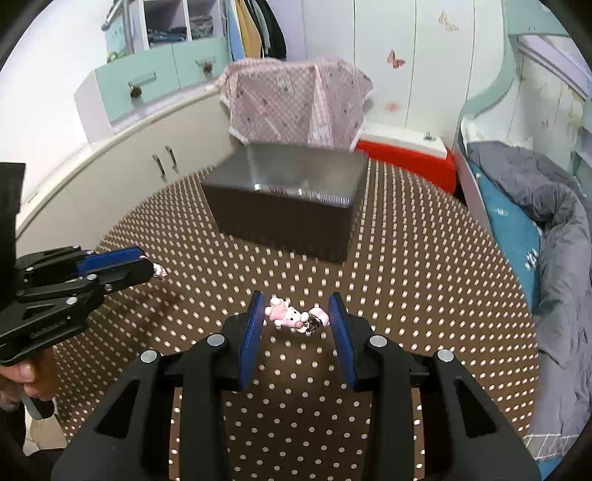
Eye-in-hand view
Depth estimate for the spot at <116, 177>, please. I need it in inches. 22 in
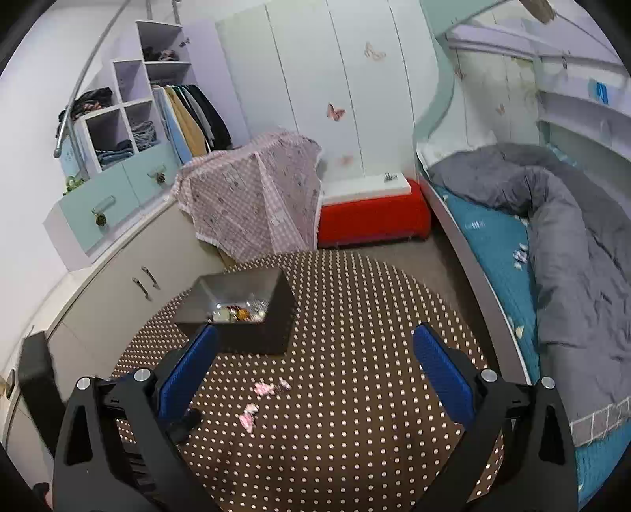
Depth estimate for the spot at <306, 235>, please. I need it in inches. 51 in
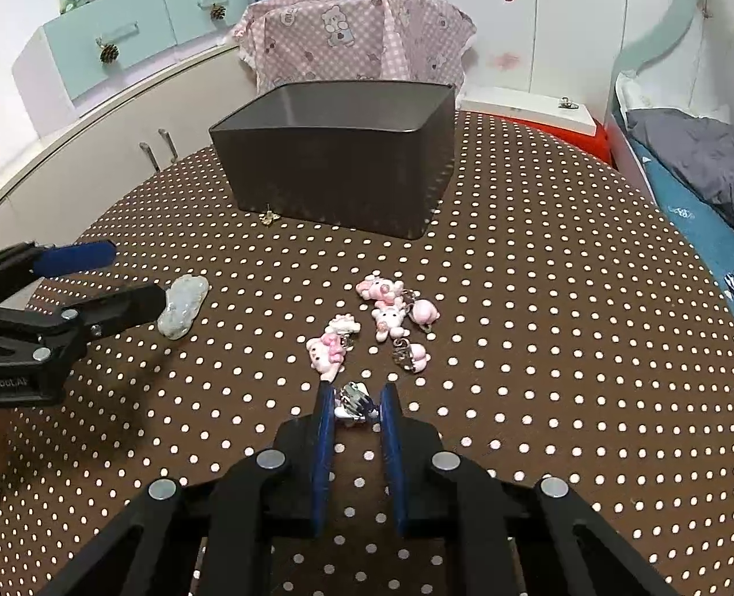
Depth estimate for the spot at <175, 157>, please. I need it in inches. 31 in
